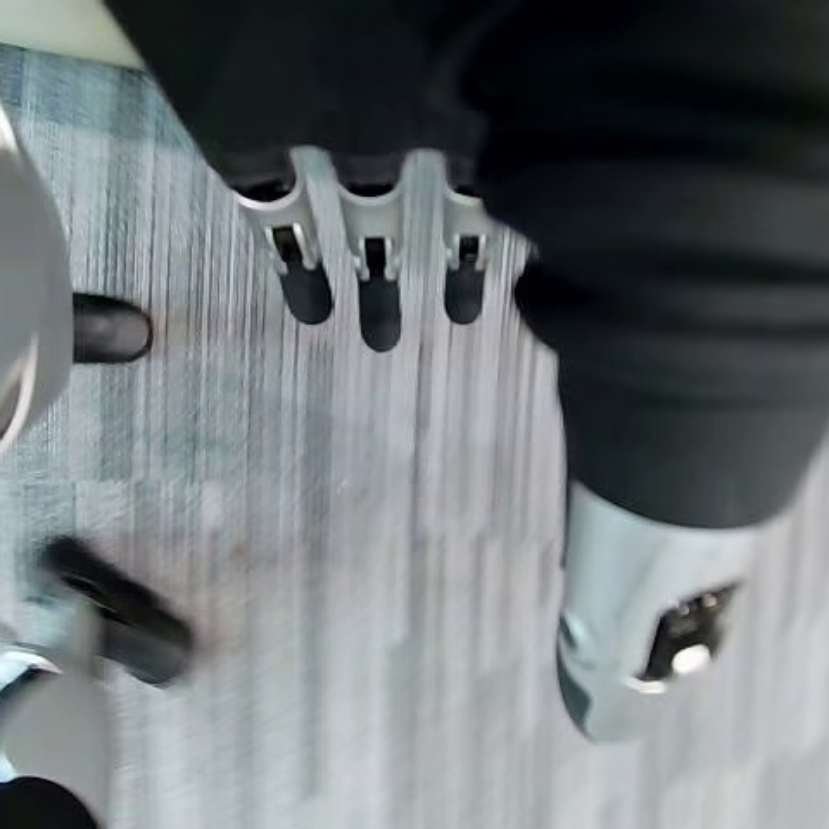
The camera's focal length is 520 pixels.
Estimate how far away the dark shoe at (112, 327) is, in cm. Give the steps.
Real span ≈ 6.3 cm
Edges: (112, 297), (112, 361)
Span in pixels = 361 − 297 = 64 px
Depth = focal length × real span ÷ span in pixels = 520 × 6.3 ÷ 64 = 51.2 cm
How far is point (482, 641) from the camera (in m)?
0.696
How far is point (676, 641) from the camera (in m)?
0.143
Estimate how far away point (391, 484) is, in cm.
63.5
